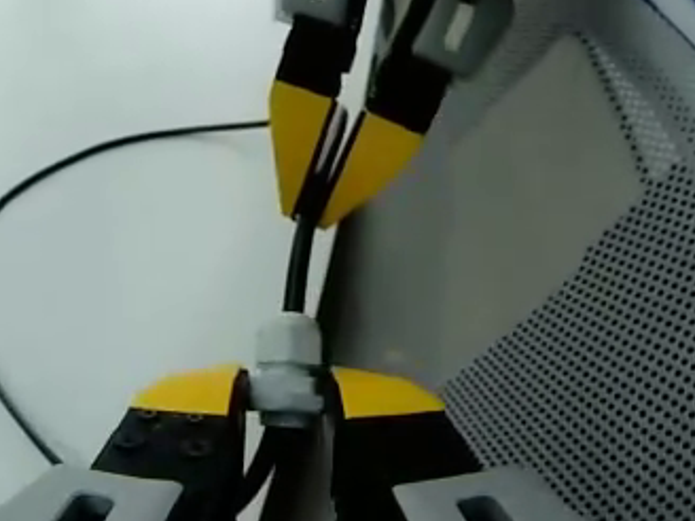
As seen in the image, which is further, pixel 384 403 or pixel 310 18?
pixel 310 18

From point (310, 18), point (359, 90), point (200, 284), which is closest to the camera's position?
point (310, 18)

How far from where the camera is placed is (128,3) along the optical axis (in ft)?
1.503

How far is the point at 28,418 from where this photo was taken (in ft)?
0.709

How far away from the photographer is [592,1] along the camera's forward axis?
16.7 cm

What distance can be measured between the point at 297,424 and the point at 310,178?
78 mm

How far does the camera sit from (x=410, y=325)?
282mm

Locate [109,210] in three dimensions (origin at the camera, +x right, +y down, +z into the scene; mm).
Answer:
(-179, -32, 303)

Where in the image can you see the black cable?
[49,172]

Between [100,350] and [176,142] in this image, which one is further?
[176,142]

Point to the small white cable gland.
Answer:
[282, 369]

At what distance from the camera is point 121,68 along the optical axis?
38.8cm

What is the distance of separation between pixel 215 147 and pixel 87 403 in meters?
0.226

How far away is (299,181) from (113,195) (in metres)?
0.232

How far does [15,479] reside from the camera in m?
0.194

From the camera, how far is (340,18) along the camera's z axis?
0.123m

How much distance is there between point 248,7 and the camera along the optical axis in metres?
0.476

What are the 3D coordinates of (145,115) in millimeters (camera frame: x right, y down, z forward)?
(-182, -127, 358)

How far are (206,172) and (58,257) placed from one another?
13.4cm
